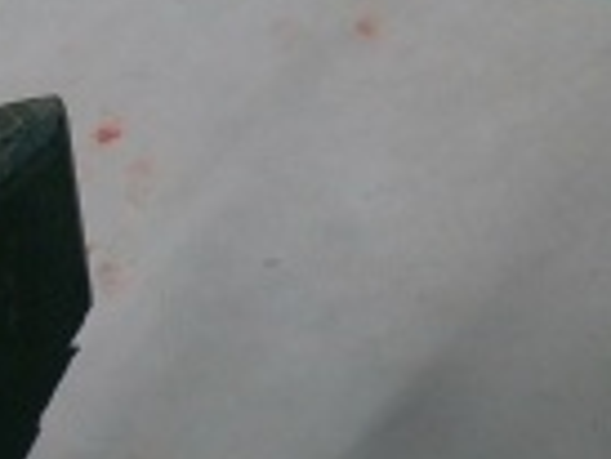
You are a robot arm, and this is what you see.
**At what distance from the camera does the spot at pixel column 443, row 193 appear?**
It's 13.5 centimetres away.

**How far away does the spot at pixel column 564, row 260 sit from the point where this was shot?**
I'd estimate 12.4 centimetres.

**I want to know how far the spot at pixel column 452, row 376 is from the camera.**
I'd say 12.3 centimetres.

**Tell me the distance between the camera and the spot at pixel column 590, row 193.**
12.7 centimetres from the camera.

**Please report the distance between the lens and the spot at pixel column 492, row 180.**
Close to 13.3 centimetres.

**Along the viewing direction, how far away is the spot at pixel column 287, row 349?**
13.3 centimetres or so.

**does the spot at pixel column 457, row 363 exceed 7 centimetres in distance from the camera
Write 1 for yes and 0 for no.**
1

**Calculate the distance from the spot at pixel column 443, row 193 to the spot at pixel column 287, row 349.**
It's about 3.1 centimetres.

